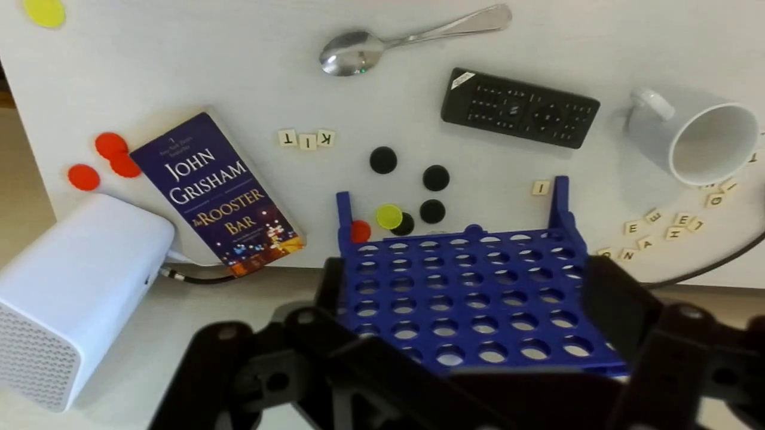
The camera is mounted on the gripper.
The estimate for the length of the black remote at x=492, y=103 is 162 mm.
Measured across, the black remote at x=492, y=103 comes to 55 mm.
